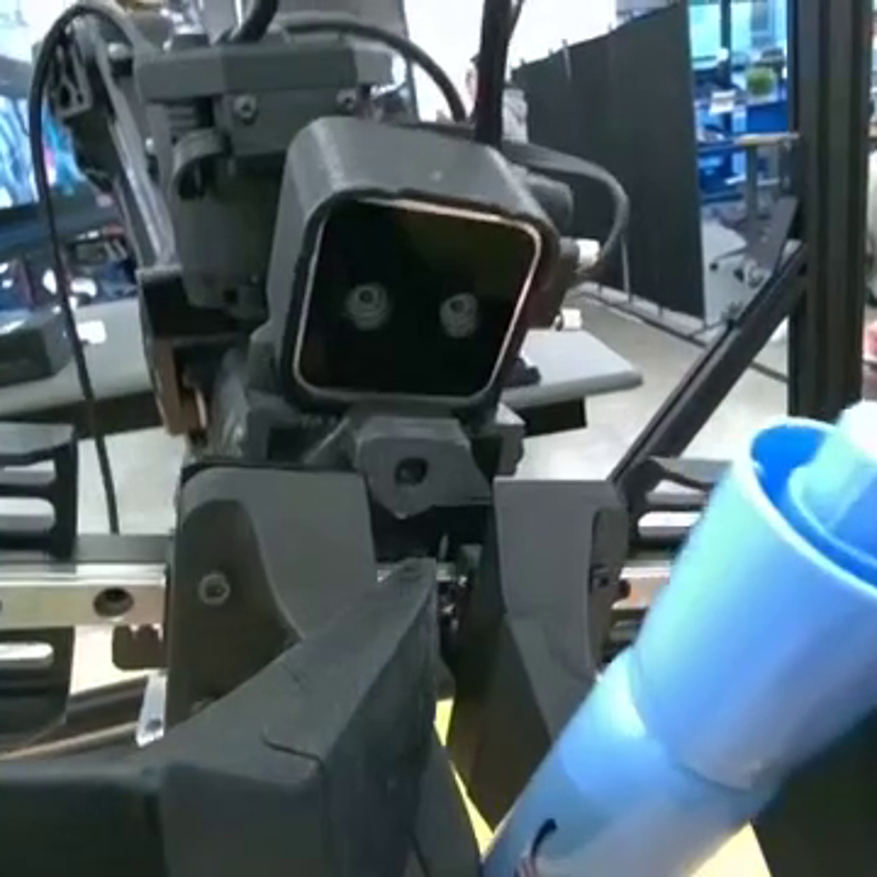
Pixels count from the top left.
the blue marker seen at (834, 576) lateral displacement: right by 1.2 centimetres
